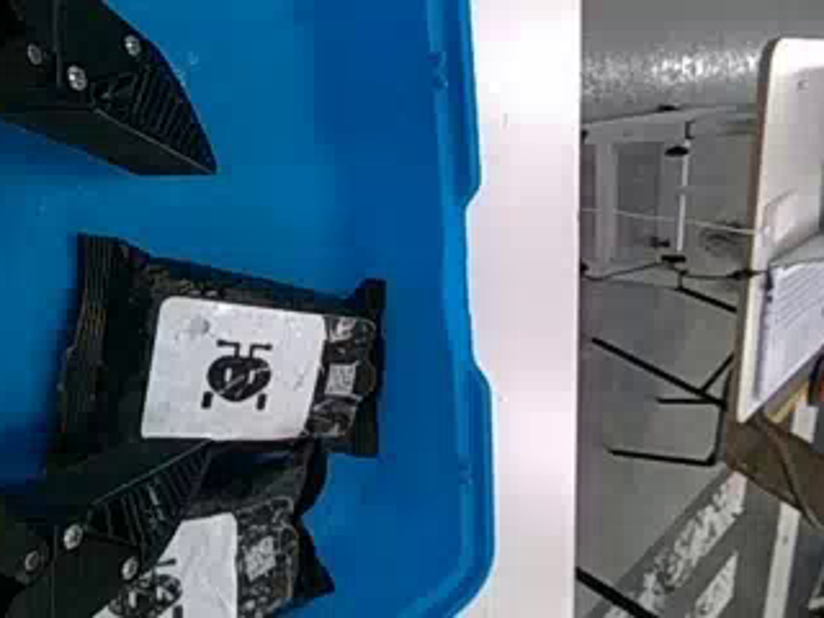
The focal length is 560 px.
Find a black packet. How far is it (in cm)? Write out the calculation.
Position in the image: (227, 356)
Opposite edges: (68, 350), (378, 384)
Apparent span = √((378 − 68)² + (384 − 350)²) = 312 px
Actual span ≈ 12.4 cm
Distance = focal length × actual span ÷ apparent span = 560 × 12.4 ÷ 312 = 22.3 cm
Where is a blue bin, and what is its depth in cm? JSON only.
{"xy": [328, 83], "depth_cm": 24.5}
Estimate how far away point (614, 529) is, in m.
2.359
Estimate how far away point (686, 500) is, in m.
2.859
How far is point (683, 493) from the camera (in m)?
2.821
